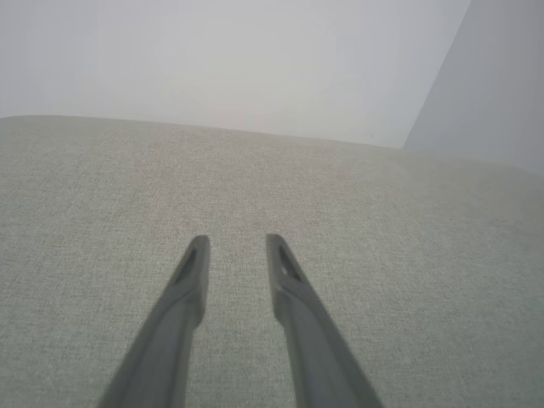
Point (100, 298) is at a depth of 0.186 meters.
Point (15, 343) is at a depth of 0.154 meters.
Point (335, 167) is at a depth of 0.387 meters.
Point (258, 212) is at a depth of 0.279 meters.
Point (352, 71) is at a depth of 0.648 meters.
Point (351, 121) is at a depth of 0.726 meters.
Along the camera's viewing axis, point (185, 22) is 0.530 meters out.
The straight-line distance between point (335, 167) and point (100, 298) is 0.314 meters.
